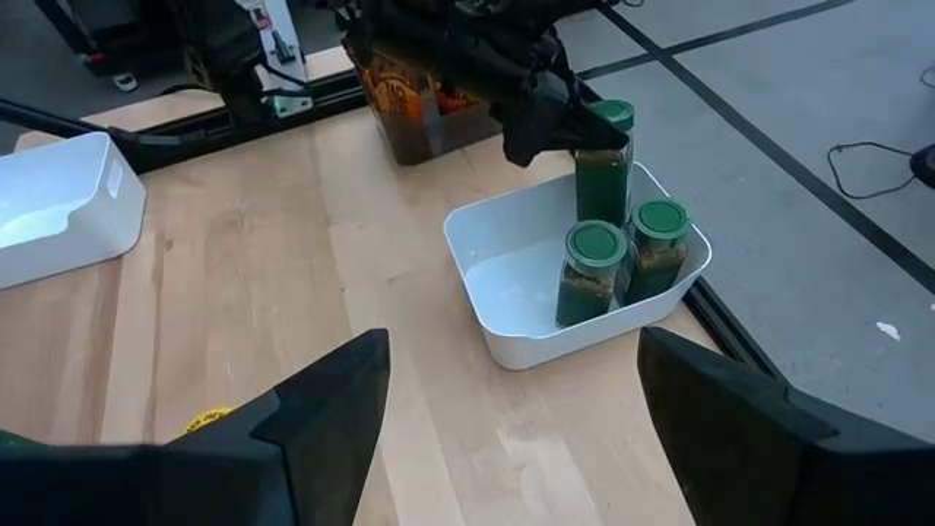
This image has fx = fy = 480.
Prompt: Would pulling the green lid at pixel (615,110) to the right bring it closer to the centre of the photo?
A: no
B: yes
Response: A: no

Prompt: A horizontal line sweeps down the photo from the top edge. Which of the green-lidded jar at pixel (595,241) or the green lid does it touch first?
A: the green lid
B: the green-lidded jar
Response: A: the green lid

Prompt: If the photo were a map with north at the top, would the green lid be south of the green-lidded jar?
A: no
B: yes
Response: A: no

